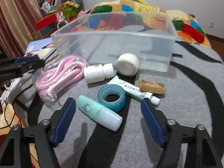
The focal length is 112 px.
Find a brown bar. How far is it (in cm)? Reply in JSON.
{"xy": [152, 86], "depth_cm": 14.7}
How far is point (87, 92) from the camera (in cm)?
18.5
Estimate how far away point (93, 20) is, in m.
0.33
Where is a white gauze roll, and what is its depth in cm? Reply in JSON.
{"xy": [127, 64], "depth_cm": 17.7}
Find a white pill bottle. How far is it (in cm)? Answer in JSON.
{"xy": [99, 72], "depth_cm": 18.2}
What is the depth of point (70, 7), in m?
1.51
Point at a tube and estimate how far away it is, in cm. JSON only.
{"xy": [133, 90], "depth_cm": 15.7}
